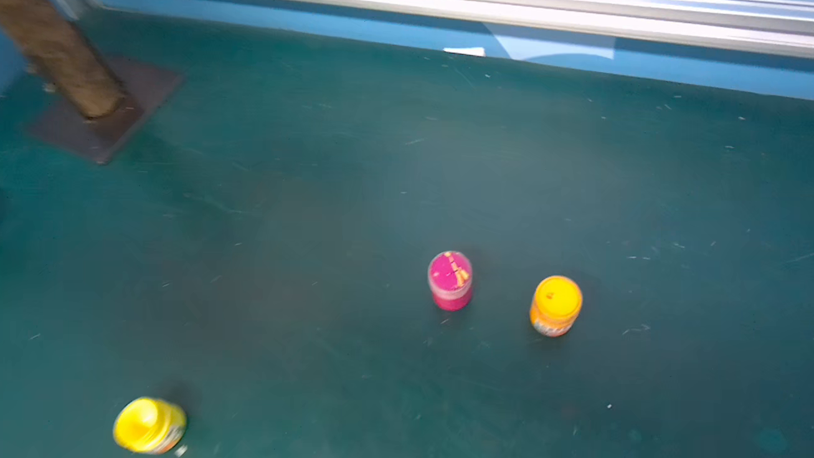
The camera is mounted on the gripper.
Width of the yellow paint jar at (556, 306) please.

It measures about 34 millimetres.

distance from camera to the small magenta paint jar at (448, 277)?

327 millimetres or so.

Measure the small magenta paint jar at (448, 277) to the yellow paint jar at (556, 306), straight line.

Straight line: 83 millimetres.

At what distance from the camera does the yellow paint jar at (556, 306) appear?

Maybe 311 millimetres.

